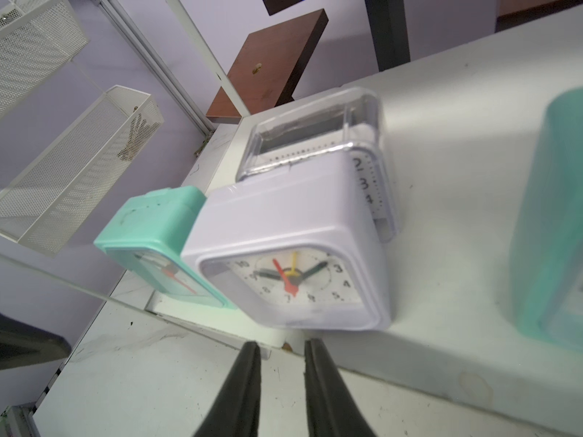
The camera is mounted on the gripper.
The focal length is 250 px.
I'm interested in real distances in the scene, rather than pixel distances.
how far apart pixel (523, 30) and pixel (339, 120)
Straight line: 15.4 centimeters.
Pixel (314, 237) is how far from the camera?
Estimated at 6.4 centimeters.
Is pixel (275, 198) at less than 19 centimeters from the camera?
yes
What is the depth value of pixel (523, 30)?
Depth: 15.2 centimeters.
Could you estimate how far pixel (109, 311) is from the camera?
47.1 centimeters, roughly.
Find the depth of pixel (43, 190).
It's 44.1 centimeters away.
